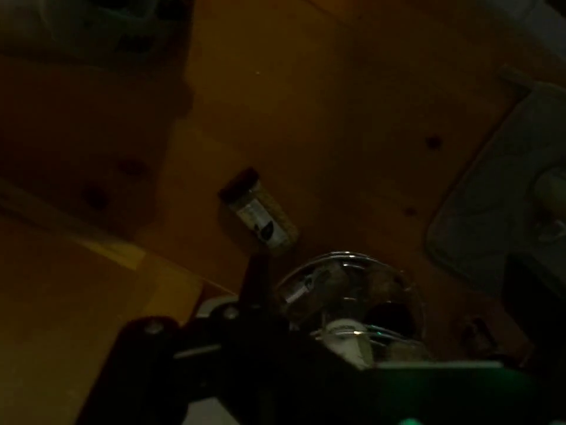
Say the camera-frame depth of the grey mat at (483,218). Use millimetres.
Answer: 451 mm
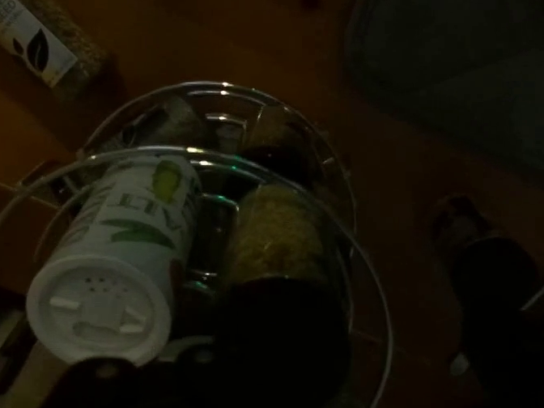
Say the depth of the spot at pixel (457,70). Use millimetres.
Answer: 366 mm
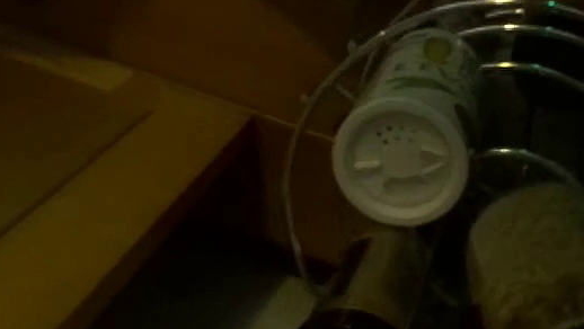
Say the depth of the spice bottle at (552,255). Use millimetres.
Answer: 167 mm
